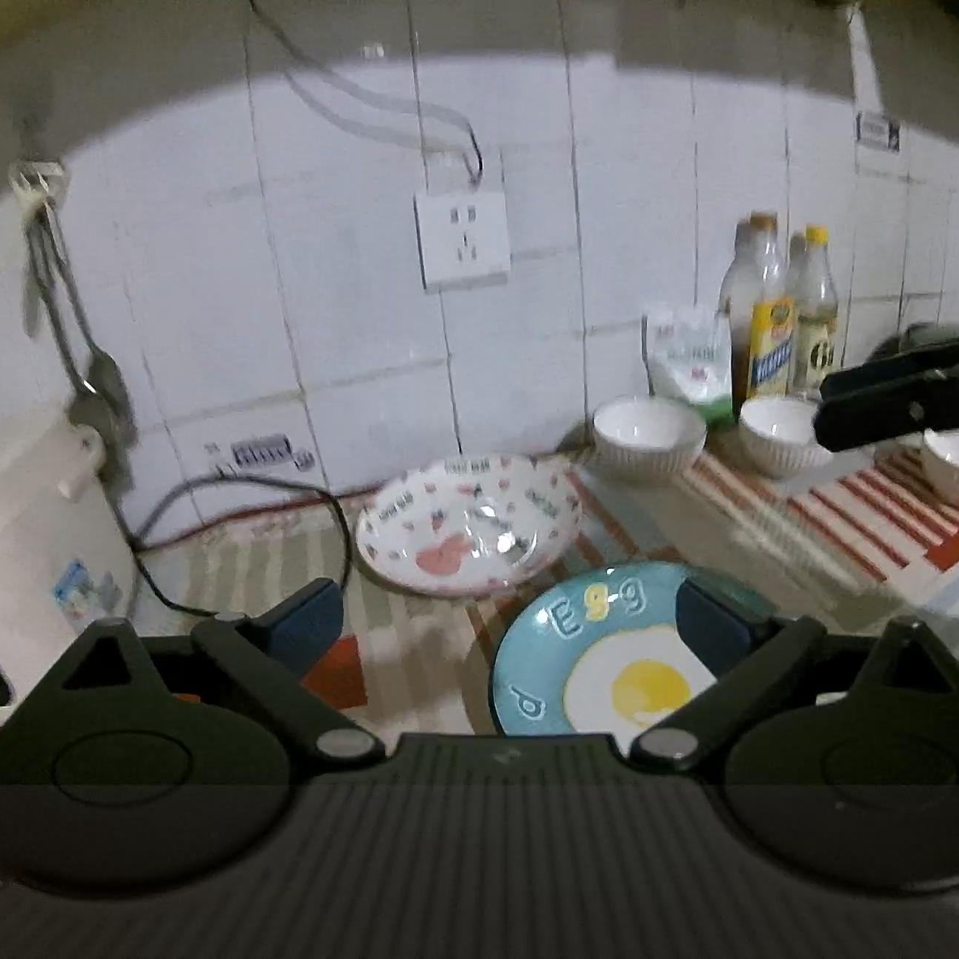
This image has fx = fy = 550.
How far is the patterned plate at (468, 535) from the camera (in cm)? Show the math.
Actual size ~ 19.8 cm
Opposite edges: (354, 526), (580, 526)
Size in pixels = 580 - 354 = 226 px
Depth = focal length * actual size / size in pixels = 550 * 19.8 / 226 = 48.2 cm
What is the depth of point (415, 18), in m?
0.380
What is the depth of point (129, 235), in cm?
39.1
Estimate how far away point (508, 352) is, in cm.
56.5
